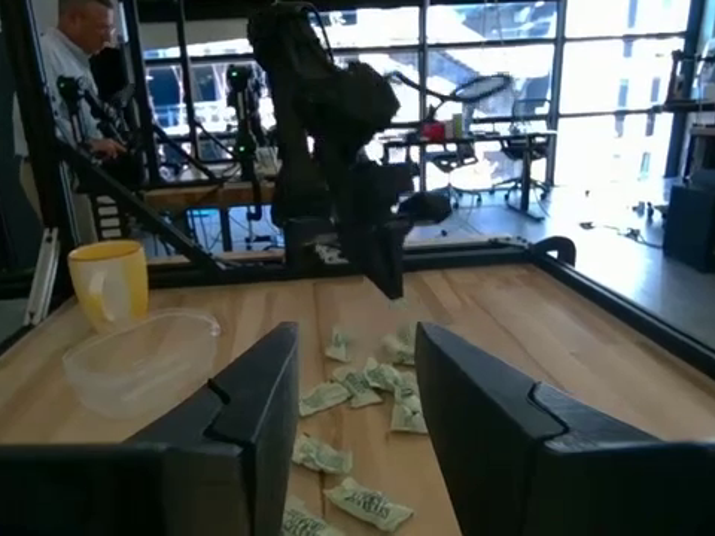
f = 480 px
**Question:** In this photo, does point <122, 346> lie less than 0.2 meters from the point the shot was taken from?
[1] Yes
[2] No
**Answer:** [2] No

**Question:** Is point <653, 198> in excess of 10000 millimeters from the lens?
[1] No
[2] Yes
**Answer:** [1] No

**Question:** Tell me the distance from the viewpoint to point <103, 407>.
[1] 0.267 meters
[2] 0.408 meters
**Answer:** [2] 0.408 meters

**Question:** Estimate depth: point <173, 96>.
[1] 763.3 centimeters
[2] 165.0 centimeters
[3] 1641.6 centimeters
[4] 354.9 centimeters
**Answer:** [4] 354.9 centimeters

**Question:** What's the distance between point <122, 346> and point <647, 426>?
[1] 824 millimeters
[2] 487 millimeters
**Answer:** [2] 487 millimeters

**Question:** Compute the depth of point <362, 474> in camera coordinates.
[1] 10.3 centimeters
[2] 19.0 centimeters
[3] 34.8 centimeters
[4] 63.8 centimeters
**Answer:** [3] 34.8 centimeters

